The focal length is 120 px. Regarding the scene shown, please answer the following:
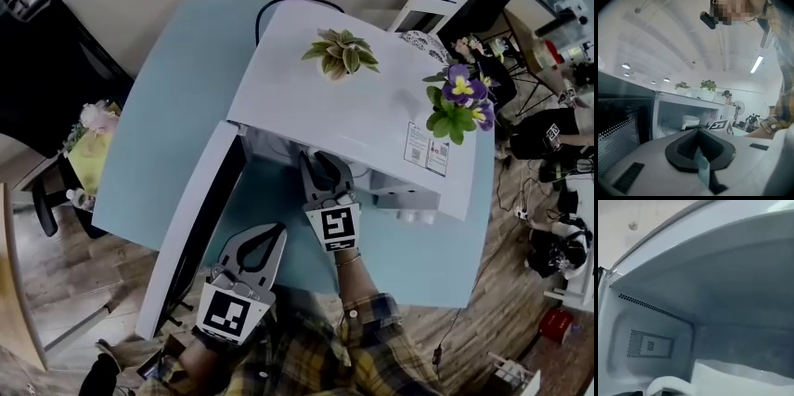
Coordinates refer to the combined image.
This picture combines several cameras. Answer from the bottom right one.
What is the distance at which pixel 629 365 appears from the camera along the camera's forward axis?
16.8 centimetres

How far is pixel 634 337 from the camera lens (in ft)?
0.618

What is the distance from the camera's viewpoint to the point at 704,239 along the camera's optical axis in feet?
0.261

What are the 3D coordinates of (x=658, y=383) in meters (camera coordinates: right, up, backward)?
(-0.028, -0.072, -0.081)

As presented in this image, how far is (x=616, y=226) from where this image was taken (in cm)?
269.9

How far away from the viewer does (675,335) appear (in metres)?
0.309

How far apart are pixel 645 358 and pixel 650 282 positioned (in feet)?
0.551

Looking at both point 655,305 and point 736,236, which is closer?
point 736,236

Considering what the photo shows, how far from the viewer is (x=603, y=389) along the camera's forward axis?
107mm

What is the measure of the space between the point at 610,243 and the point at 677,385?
12.743 feet

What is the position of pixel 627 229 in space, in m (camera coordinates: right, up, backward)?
(-1.664, 1.997, -2.897)

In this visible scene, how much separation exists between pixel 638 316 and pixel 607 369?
109 millimetres

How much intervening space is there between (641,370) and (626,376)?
43mm

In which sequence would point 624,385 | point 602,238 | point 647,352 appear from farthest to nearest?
point 602,238 > point 647,352 > point 624,385

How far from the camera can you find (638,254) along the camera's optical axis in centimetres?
11.7

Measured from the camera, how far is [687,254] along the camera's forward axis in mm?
95

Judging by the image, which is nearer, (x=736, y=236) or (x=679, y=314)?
(x=736, y=236)
